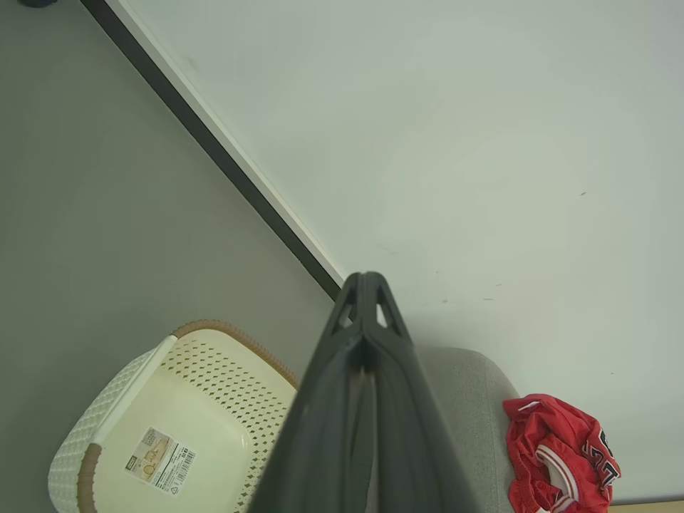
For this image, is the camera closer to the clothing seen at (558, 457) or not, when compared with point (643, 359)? yes
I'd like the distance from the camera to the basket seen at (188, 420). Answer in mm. 497 mm
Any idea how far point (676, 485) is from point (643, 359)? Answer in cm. 83.9 cm
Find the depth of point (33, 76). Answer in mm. 472 mm
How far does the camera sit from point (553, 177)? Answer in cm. 58.0 cm
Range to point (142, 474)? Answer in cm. 44.5 cm
